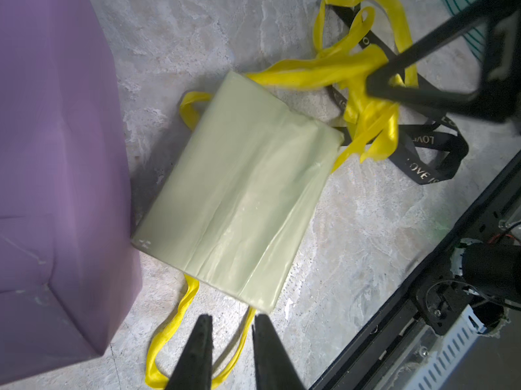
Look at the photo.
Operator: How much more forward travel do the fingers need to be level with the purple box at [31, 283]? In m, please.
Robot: 0.010 meters.
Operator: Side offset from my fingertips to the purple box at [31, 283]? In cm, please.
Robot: Left by 9.1 centimeters.
